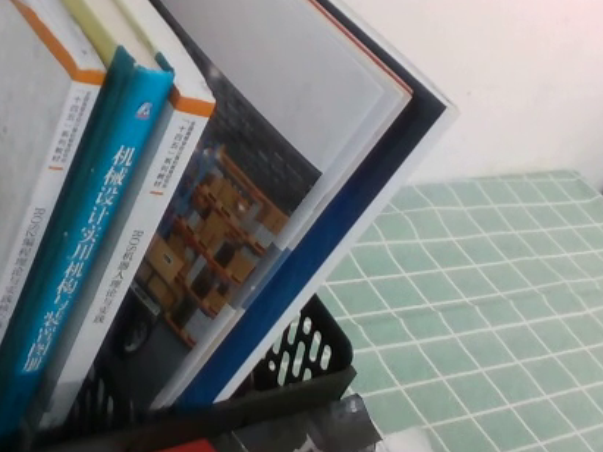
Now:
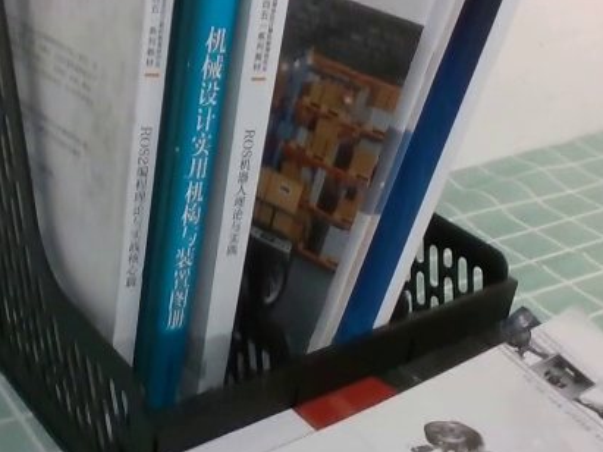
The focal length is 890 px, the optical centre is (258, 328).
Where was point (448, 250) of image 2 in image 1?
[308, 319]
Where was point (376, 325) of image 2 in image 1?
[217, 399]
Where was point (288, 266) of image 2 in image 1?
[152, 326]
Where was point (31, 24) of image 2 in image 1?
out of view
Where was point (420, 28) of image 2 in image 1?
[318, 174]
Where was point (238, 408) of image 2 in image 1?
out of view
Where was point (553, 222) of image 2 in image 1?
[426, 270]
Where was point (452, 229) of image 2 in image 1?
[317, 305]
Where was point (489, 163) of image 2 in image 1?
hidden
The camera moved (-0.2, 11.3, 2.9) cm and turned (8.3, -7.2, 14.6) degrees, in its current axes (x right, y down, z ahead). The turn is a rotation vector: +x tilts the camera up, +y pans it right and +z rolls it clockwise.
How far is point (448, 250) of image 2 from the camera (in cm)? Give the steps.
In image 1: (308, 319)
Lens distortion: small
With the camera's turn undone = (308, 319) rotated by (-8.3, 7.2, -14.6) degrees = (434, 421)
Disparity in y = 421 - 250 = 171 px
Pixels from centre = 421 - 328 = 93 px
Depth = (focal length × move down - pixels from centre × move ahead) / disparity = (890 × 11.3 - 93 × 2.9) / 171 = (10057 - 269.7) / 171 = 9787.3 / 171 = 57.2 cm
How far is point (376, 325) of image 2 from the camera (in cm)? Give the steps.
In image 1: (217, 399)
Lens distortion: small
With the camera's turn undone = (217, 399) rotated by (-8.3, 7.2, -14.6) degrees = (365, 524)
Disparity in y = 524 - 325 = 199 px
Pixels from centre = 524 - 328 = 196 px
Depth = (focal length × move down - pixels from centre × move ahead) / disparity = (890 × 11.3 - 196 × 2.9) / 199 = (10057 - 568.4) / 199 = 9488.6 / 199 = 47.7 cm
